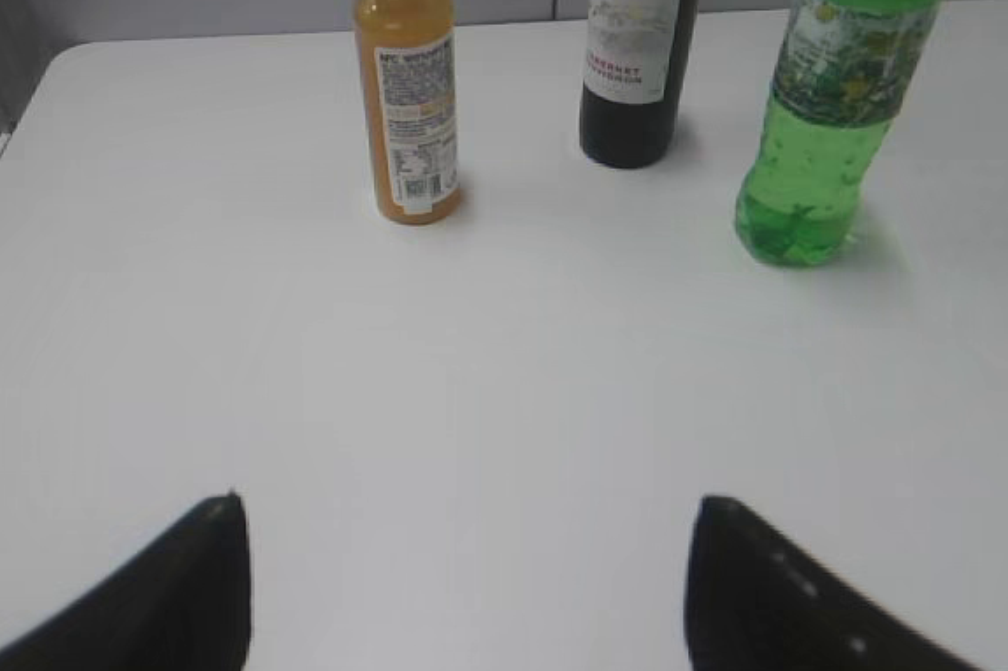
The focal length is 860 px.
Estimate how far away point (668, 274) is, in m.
0.504
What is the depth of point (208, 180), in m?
0.565
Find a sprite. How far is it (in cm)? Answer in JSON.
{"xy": [833, 111], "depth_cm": 41.3}
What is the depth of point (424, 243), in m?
0.524
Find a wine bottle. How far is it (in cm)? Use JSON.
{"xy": [643, 50], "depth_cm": 49.7}
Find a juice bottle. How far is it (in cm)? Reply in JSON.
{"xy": [408, 93], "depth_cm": 46.6}
